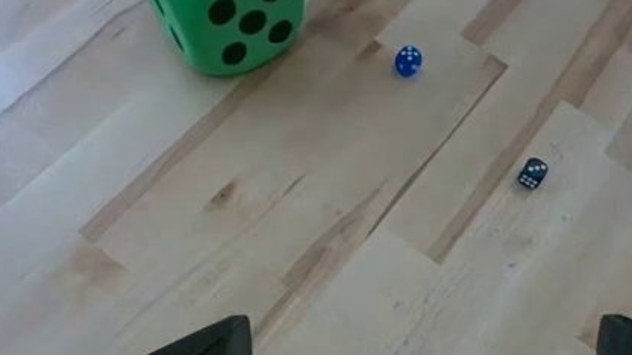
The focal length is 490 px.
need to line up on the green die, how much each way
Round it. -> 4 inches left, 3 inches up
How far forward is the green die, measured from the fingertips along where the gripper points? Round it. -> 8 inches
